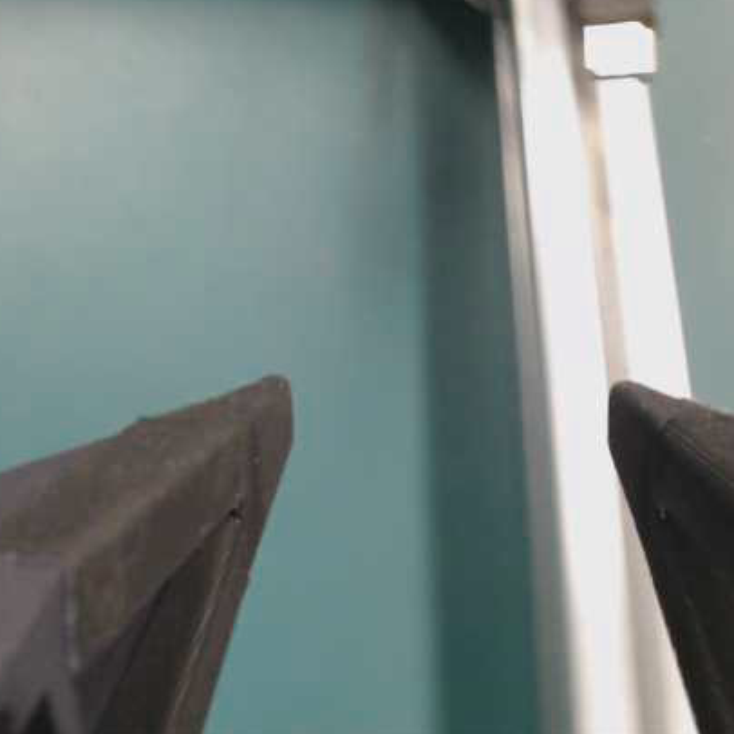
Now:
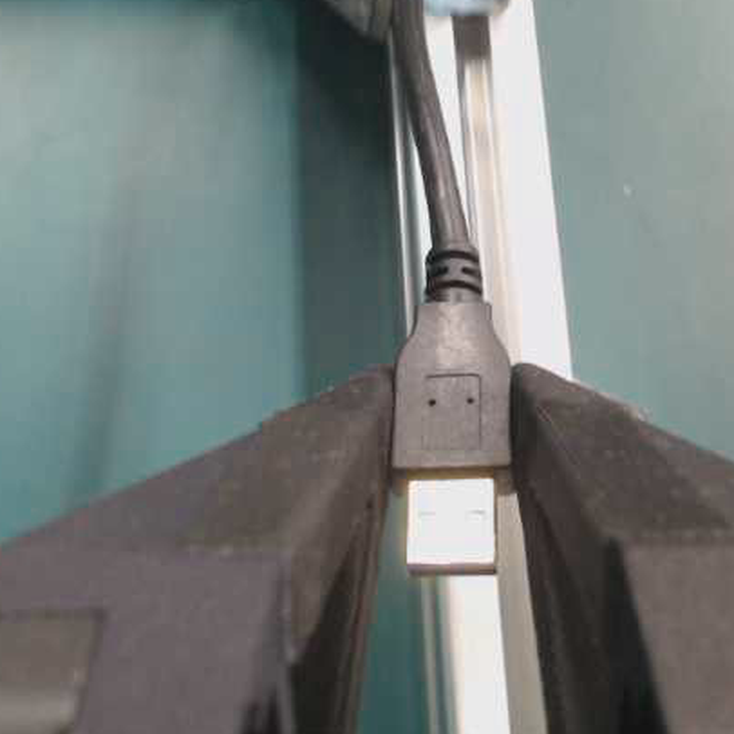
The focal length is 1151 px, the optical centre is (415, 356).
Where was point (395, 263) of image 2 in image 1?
[511, 196]
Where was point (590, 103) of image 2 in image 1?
[676, 67]
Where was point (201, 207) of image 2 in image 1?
[342, 150]
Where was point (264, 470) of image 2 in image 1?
on the gripper
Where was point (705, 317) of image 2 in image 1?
out of view
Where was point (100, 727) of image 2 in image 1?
on the gripper
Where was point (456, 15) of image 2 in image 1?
out of view
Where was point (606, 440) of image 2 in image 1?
on the gripper
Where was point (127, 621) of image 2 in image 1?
on the gripper
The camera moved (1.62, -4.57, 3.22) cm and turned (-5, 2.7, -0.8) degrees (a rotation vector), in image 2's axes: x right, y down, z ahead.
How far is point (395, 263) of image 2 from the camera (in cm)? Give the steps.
Match in image 1: (511, 196)
Lens distortion: small
Corrected for the turn = (511, 196) rotated by (5, -2.7, 0.8) degrees = (461, 94)
Disparity in y = 94 - 263 = -169 px
Pixels from centre = 94 - 356 = -262 px
Depth = (focal length * move down - pixels from centre * move ahead) / disparity = (1151 * (-4.57) - (-262) * 3.22) / (-169) = (-5260.07 - (-843.64)) / (-169) = -4416.43 / (-169) = 26.1 cm
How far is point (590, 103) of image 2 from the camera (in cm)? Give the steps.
Match in image 1: (676, 67)
Lens distortion: small
Corrected for the turn = (676, 67) rotated by (5, -2.7, 0.8) degrees = (630, -36)
Disparity in y = -36 - 103 = -139 px
Pixels from centre = -36 - 356 = -392 px
Depth = (focal length * move down - pixels from centre * move ahead) / disparity = (1151 * (-4.57) - (-392) * 3.22) / (-139) = (-5260.07 - (-1262.24)) / (-139) = -3997.83 / (-139) = 28.8 cm
